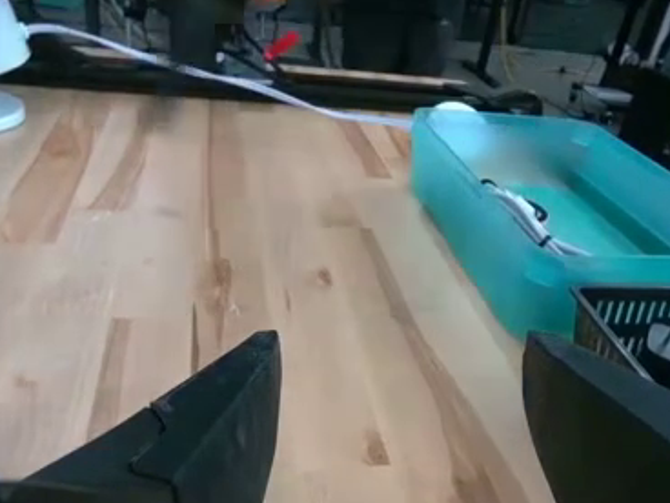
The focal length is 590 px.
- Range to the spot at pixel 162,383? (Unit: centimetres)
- 29 centimetres.
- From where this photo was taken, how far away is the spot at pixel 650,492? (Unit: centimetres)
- 7 centimetres.
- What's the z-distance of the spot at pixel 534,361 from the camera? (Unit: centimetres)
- 10 centimetres.
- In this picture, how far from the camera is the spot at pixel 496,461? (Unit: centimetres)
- 27 centimetres.
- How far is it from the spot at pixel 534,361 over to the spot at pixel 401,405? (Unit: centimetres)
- 21 centimetres.
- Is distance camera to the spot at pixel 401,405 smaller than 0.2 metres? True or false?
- False.
